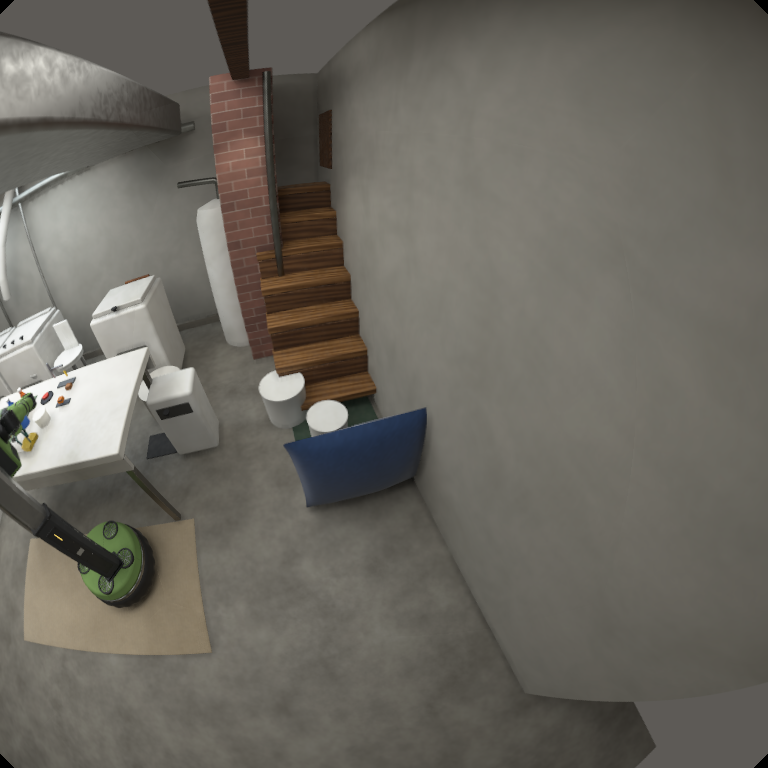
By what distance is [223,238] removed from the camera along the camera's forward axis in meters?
2.339

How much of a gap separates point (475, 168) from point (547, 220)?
336 millimetres

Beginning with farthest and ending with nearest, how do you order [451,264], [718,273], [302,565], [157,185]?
[157,185] > [302,565] > [451,264] > [718,273]

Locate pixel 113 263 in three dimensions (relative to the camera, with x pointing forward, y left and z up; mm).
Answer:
(2488, 2991, 1332)

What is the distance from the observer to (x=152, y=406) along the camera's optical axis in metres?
1.731

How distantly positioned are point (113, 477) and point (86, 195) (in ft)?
9.301

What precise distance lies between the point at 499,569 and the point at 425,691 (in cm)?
81.8

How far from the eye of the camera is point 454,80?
2.312 ft

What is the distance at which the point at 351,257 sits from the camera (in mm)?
2338

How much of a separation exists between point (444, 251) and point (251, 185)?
5.740 ft

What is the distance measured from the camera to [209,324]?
11.291 feet

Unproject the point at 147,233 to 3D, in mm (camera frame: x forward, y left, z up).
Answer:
(2494, 2503, 1593)

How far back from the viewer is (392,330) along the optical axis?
185.6cm

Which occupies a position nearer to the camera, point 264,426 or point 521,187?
point 521,187

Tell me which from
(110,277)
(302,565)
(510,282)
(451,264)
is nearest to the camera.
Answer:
(510,282)

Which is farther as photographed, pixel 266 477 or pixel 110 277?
pixel 110 277

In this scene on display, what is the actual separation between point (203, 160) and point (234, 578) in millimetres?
3557

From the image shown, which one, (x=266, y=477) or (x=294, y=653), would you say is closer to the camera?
(x=294, y=653)

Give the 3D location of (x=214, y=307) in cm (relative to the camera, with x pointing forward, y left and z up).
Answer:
(339.9, 202.3, 91.3)

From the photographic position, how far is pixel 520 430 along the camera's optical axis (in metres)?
0.944

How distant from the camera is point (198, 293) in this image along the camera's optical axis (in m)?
3.201

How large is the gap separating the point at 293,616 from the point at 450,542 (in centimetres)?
99.7

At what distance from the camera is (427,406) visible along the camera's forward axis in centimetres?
161.8
